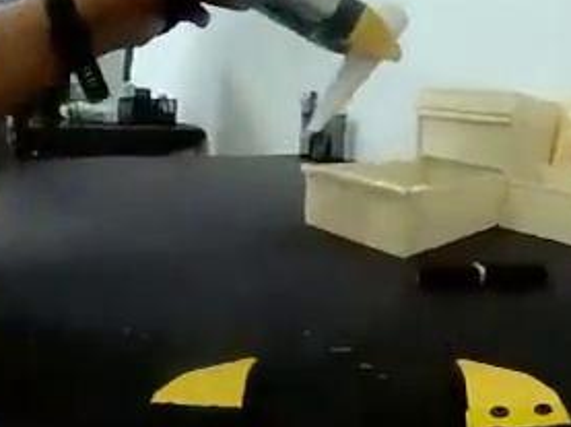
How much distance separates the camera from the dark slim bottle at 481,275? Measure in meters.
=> From the lens, the dark slim bottle at 481,275 is about 0.275 meters away.
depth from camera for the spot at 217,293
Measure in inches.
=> The spot at 217,293 has a depth from the camera of 10.4 inches.
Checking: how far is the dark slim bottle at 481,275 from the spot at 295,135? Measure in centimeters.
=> distance from the dark slim bottle at 481,275 to the spot at 295,135 is roughly 85.8 centimeters
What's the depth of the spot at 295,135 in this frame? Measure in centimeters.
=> Seen from the camera, the spot at 295,135 lies at a depth of 109.1 centimeters.
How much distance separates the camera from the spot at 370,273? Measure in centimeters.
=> The camera sees the spot at 370,273 at a depth of 31.0 centimeters.
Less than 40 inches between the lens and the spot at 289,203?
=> yes
